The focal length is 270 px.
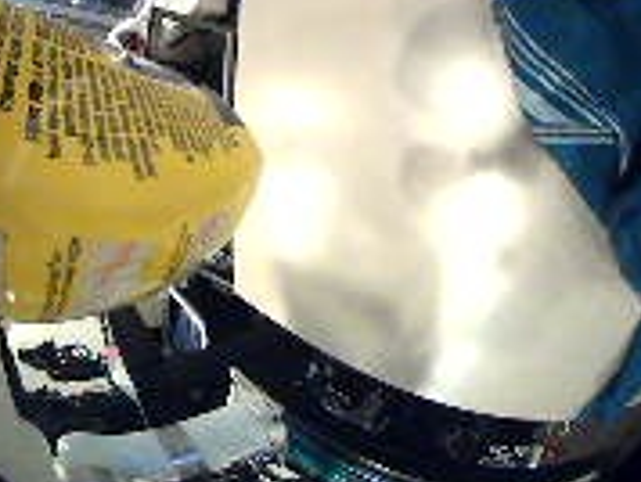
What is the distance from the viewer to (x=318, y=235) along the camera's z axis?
0.37m

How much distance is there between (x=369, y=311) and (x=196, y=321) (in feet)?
2.05

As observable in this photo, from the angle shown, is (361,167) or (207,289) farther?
(207,289)

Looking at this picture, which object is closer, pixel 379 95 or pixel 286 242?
pixel 379 95

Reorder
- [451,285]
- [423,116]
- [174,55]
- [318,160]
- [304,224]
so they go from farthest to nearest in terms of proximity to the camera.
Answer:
[174,55]
[304,224]
[318,160]
[451,285]
[423,116]

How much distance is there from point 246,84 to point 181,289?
2.637ft

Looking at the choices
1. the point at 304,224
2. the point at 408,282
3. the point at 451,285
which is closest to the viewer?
the point at 451,285

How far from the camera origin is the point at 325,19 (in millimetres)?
272

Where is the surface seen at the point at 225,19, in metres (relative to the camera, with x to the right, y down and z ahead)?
(-0.643, -1.430, 1.320)

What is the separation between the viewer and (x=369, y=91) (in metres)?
0.27

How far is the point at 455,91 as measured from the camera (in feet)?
0.71

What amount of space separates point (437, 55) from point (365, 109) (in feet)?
0.33

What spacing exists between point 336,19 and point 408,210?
0.25 metres

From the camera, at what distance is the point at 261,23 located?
1.142 ft

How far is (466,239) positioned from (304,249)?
21.2 cm

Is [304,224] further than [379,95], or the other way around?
[304,224]

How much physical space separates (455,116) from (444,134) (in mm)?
20

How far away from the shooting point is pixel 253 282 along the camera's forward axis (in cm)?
49.4

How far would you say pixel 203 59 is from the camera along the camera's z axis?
1.68 m

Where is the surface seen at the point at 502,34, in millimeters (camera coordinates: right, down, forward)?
(146, -132, 143)

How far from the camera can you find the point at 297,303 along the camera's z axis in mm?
428

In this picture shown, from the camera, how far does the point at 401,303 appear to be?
0.31m

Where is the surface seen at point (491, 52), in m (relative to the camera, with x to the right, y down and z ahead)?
(0.162, -0.144, 0.181)
